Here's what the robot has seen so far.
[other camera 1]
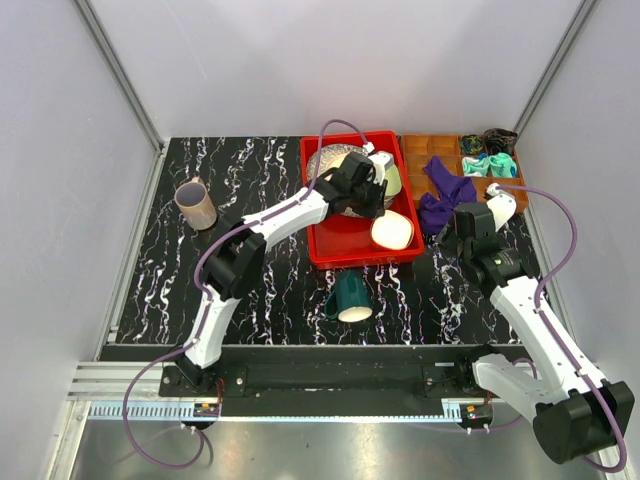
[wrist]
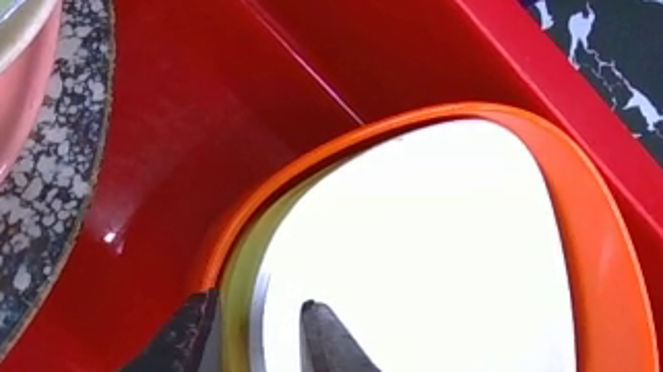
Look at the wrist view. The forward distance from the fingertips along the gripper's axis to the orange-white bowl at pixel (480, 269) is 30mm.
